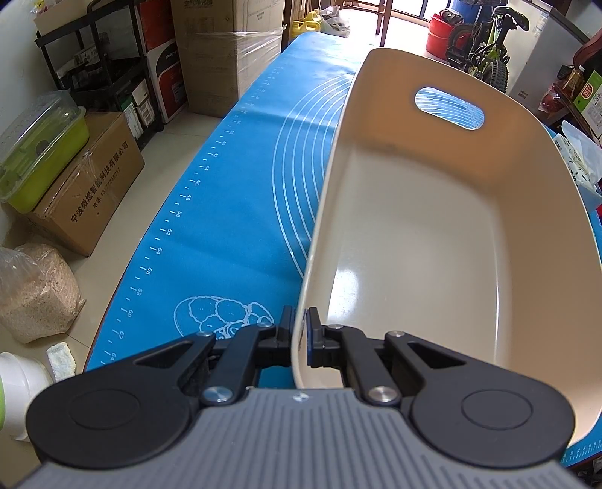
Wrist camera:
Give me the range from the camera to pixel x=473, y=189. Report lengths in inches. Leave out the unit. 11.4
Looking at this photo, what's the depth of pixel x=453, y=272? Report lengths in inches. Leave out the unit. 9.3
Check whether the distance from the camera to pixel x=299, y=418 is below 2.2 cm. no
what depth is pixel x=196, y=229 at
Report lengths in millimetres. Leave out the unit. 238
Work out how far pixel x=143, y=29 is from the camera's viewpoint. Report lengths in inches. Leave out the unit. 23.3
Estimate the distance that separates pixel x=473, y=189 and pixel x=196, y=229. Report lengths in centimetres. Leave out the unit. 30.9
